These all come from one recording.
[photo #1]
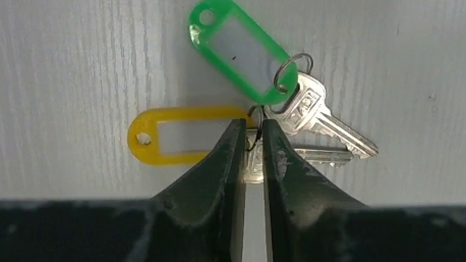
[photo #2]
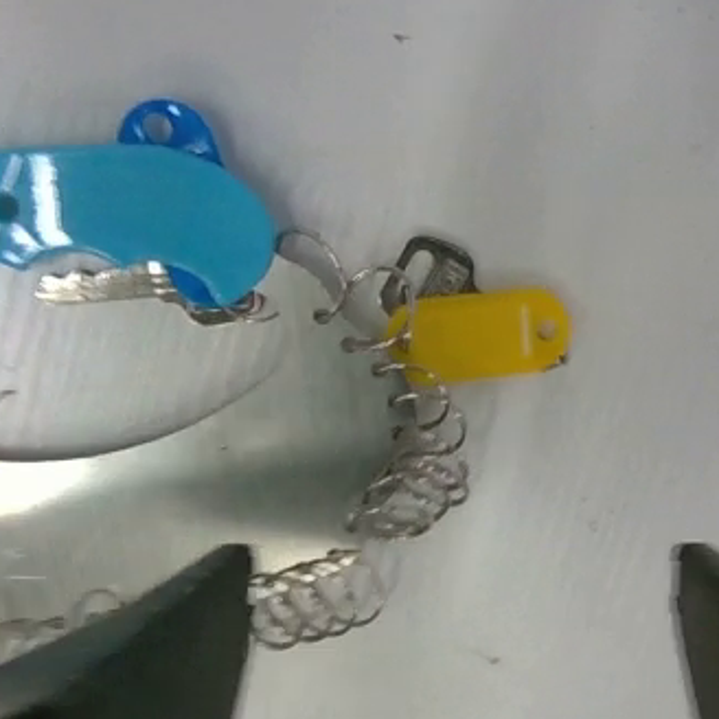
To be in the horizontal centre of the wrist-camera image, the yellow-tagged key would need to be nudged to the left.
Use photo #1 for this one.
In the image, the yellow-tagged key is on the left.
